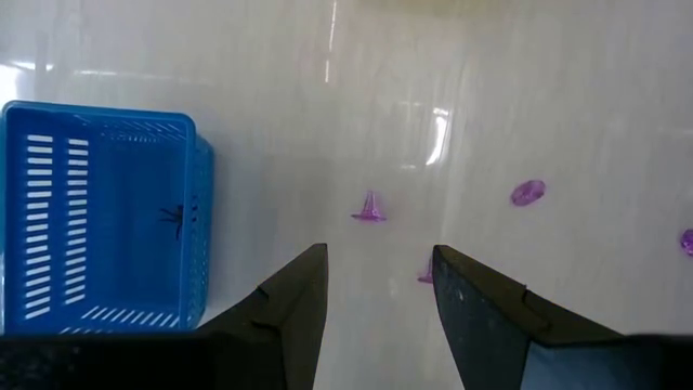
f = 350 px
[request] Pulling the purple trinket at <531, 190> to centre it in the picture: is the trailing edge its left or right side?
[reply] Right.
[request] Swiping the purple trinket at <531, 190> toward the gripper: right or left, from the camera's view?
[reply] Left.
